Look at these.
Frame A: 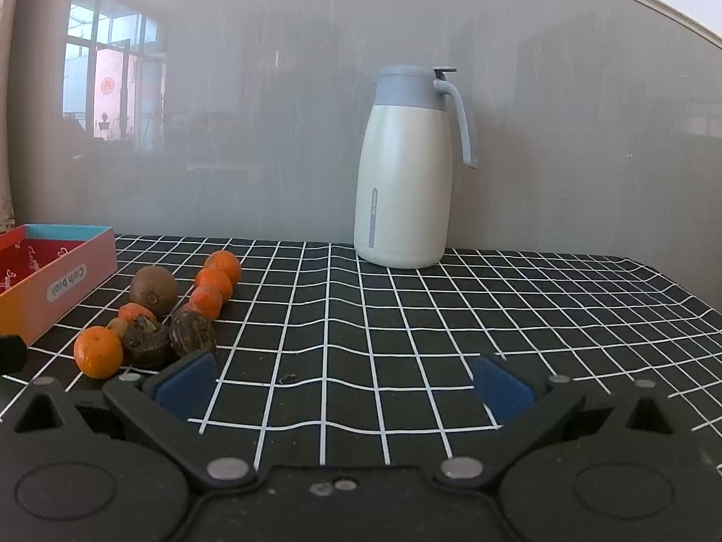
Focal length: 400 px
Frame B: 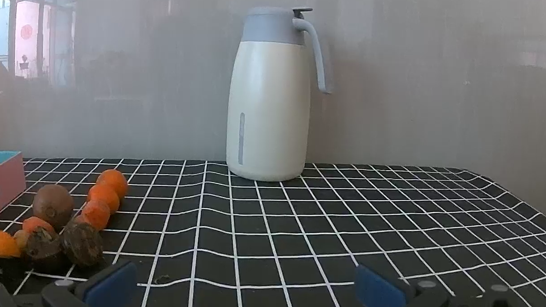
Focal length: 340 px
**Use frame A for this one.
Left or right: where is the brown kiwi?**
left

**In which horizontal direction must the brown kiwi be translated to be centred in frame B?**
right

